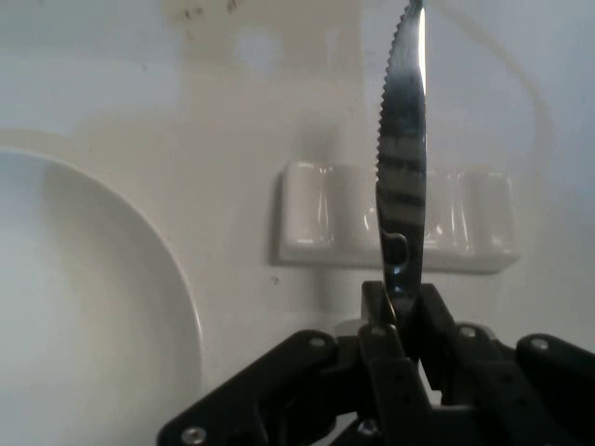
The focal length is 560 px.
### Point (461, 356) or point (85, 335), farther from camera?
point (85, 335)

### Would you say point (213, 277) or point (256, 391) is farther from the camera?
point (213, 277)

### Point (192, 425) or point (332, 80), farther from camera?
point (332, 80)

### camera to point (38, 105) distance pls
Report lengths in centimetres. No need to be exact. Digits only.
25

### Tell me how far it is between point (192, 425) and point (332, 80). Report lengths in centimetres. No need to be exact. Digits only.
20

